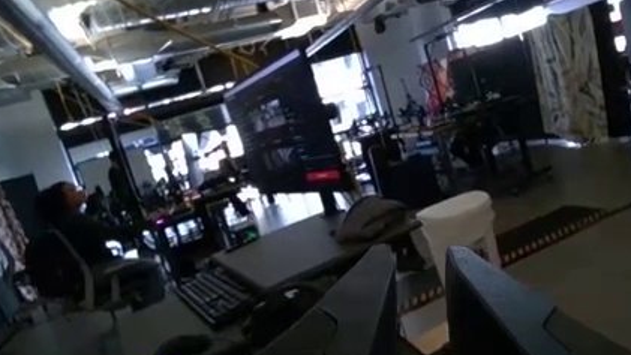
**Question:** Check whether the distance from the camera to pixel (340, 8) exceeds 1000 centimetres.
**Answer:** no

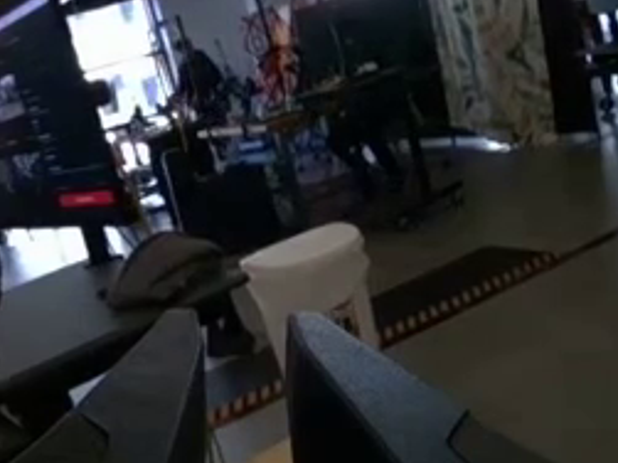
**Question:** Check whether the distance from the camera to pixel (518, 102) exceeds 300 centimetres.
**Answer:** yes

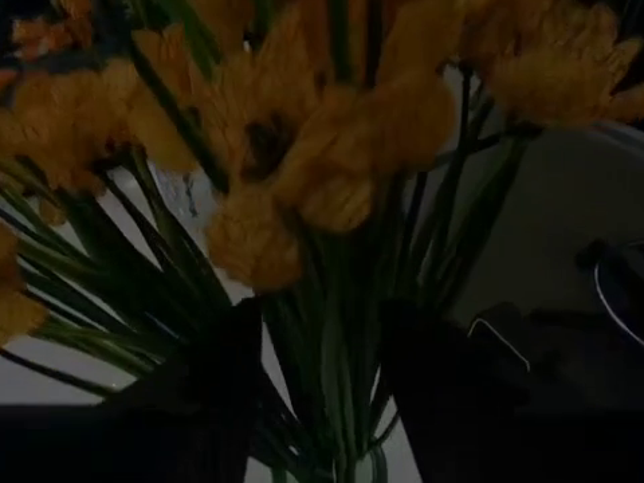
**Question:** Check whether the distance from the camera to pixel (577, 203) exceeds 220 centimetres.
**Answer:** no

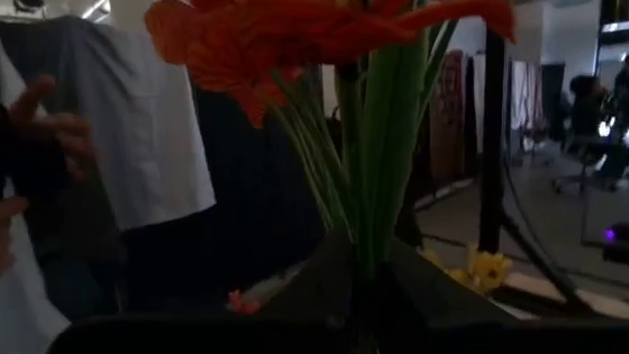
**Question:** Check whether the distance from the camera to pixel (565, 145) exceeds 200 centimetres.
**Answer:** yes

